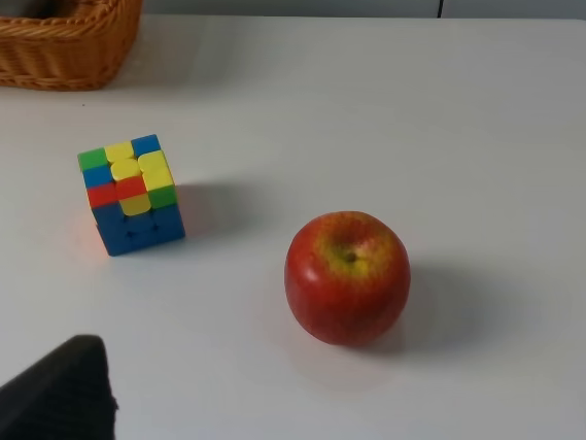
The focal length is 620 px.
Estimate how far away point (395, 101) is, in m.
0.559
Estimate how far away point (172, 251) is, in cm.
44.8
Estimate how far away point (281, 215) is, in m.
0.470
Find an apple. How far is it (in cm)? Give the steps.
Location: (346, 277)
Edge pixels: (347, 211), (347, 346)
Size in the image = 346 - 211 = 135 px
Real size ~ 8.1 cm
Depth = focal length * real size / size in the image = 620 * 8.1 / 135 = 37.2 cm
